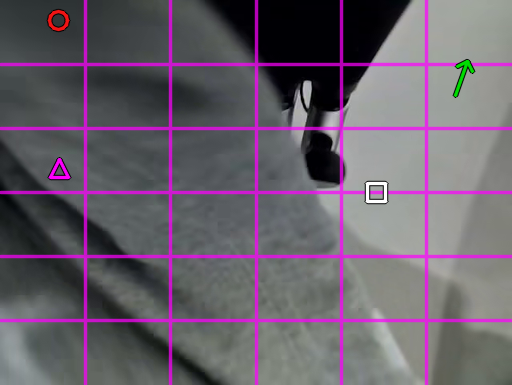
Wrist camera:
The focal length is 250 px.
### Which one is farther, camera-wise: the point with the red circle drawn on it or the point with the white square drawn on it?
the point with the white square drawn on it

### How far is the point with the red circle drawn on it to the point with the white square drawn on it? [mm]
160 mm

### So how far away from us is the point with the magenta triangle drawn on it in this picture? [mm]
85 mm

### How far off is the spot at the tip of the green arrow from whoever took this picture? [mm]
165 mm

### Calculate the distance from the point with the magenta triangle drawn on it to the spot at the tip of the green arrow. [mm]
239 mm

